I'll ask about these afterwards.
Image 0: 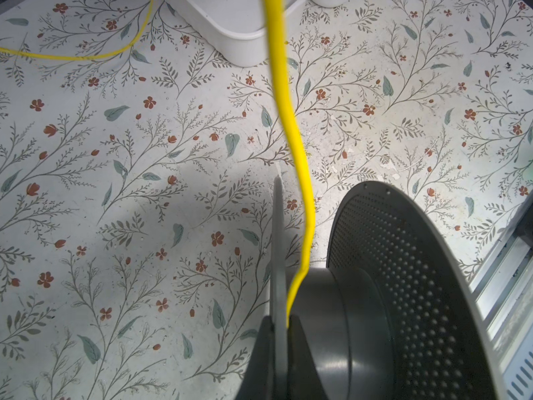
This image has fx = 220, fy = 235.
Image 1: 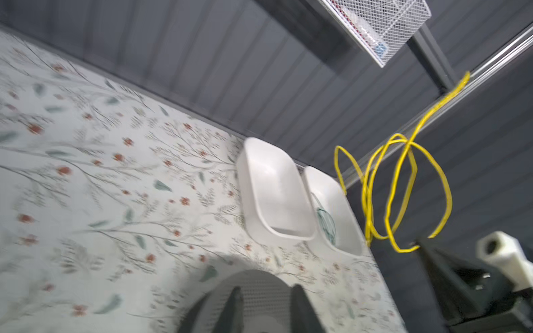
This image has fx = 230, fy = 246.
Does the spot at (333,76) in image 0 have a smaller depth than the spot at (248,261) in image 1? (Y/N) Y.
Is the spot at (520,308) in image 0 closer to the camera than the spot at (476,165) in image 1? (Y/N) Y.
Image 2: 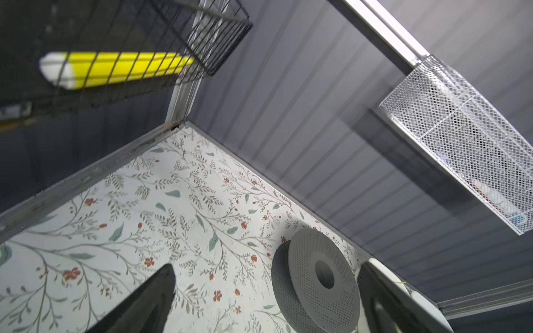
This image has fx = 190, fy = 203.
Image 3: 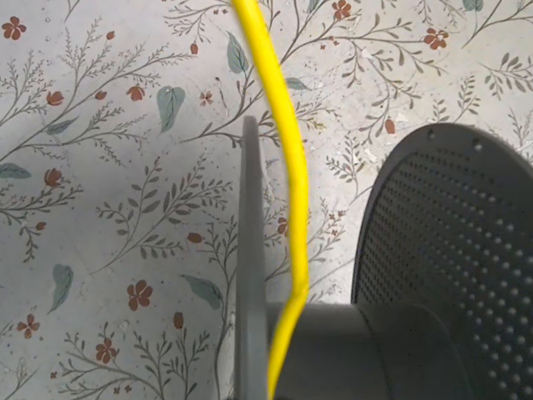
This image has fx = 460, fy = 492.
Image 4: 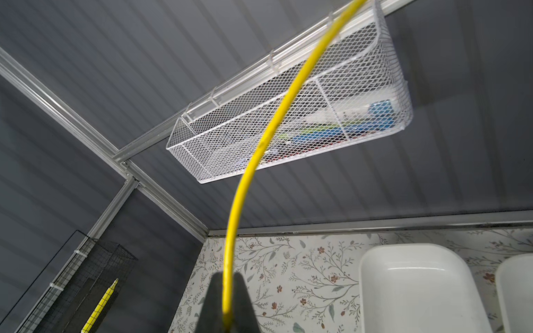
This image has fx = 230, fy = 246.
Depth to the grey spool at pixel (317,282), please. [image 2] 0.39 meters.
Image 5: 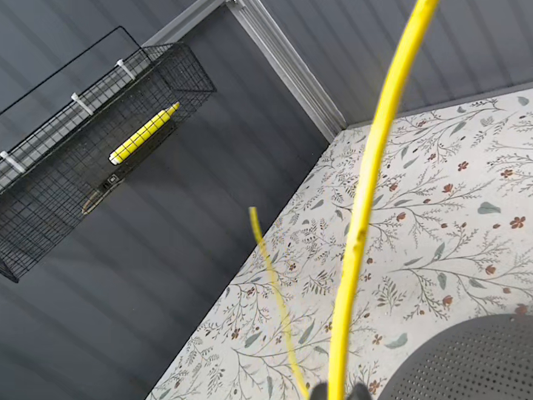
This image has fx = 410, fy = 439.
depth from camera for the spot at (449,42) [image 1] 0.59 meters.
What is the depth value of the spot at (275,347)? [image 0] 0.08 meters.
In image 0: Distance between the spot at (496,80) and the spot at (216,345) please 0.56 meters.
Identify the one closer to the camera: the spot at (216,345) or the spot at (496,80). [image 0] The spot at (216,345).
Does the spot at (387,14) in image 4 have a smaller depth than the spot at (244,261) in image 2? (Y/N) Y.
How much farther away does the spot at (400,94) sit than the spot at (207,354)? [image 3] 0.05 meters.
